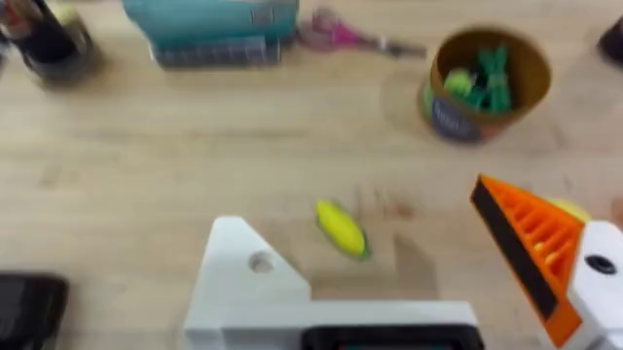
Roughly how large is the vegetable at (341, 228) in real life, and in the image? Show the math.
Physical span: about 9.7 cm
Endpoints: (317, 200), (366, 258)
Apparent span = sqrt((366 - 317)^2 + (258 - 200)^2) = 76 px
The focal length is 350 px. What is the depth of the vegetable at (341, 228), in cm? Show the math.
Depth = focal length * physical span / apparent span = 350 * 9.7 / 76 = 44.7 cm
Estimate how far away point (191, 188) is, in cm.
48.7
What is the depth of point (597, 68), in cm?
55.1
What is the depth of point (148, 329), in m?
0.42
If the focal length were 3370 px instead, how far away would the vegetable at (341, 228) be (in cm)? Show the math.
Depth = focal length * physical span / apparent span = 3370 * 9.7 / 76 = 430.1 cm
